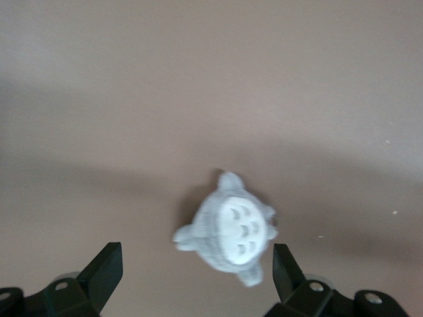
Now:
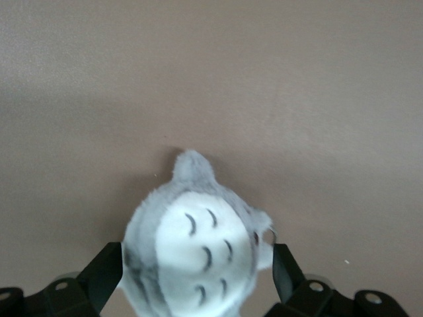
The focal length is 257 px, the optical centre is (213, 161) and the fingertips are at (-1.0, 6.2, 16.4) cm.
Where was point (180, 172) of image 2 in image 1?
[224, 185]
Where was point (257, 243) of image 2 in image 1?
[266, 223]
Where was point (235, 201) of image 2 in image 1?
[256, 201]
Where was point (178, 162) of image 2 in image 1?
[221, 178]
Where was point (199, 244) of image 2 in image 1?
[240, 224]
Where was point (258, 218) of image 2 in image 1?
[266, 210]
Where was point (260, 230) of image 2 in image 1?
[267, 216]
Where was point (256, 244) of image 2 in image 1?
[268, 224]
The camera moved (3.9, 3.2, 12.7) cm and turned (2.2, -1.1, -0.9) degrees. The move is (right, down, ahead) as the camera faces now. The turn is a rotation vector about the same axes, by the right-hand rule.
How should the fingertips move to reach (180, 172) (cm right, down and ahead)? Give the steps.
Match in image 1: (224, 185)
Lens distortion: small
Corrected for the turn = (224, 185) rotated by (-2.2, 1.1, 0.9) degrees = (229, 195)
Shift in x = 229 - 180 = 49 px
Pixels from centre = 229 - 213 = 16 px
Depth = (focal length * move right - pixels from centre * move ahead) / shift = (257 * 3.9 - 16 * 12.7) / 49 = (1002.3 - 203.2) / 49 = 799.1 / 49 = 16.3 cm
Right of the camera = (x - centre x) * depth / focal length = (180 - 213) * 16.3 / 257 = -2.1 cm
Down from the camera = (y - centre y) * depth / focal length = (172 - 161) * 16.3 / 257 = 0.7 cm
Offset = (right, down, depth) - fingertips = (-2.1, 0.7, 16.3) - (-1.0, 6.2, 16.4) = (-1.1, -5.5, -0.1) cm
Between the fingers? no
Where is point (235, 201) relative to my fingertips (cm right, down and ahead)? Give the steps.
Match in image 1: (256, 201)
Lens distortion: small
Corrected for the turn = (256, 201) rotated by (-2.2, 1.1, 0.9) degrees = (261, 212)
Shift in x = 261 - 235 = 26 px
Pixels from centre = 261 - 213 = 48 px
Depth = (focal length * move right - pixels from centre * move ahead) / shift = (257 * 3.9 - 48 * 12.7) / 26 = (1002.3 - 609.6) / 26 = 392.7 / 26 = 15.1 cm
Right of the camera = (x - centre x) * depth / focal length = (235 - 213) * 15.1 / 257 = 1.3 cm
Down from the camera = (y - centre y) * depth / focal length = (201 - 161) * 15.1 / 257 = 2.4 cm
Offset = (right, down, depth) - fingertips = (1.3, 2.4, 15.1) - (-1.0, 6.2, 16.4) = (2.3, -3.8, -1.3) cm
Between the fingers? no
